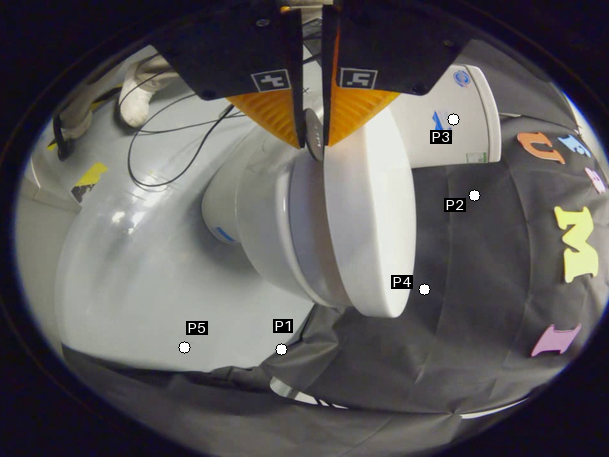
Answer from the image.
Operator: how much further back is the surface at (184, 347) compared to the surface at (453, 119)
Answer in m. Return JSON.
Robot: {"value_m": 0.071}
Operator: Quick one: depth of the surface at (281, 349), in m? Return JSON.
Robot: {"value_m": 0.742}
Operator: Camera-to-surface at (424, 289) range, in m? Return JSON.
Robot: {"value_m": 0.770}
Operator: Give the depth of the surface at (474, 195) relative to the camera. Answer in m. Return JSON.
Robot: {"value_m": 0.788}
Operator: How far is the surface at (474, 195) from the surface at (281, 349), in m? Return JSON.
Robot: {"value_m": 1.285}
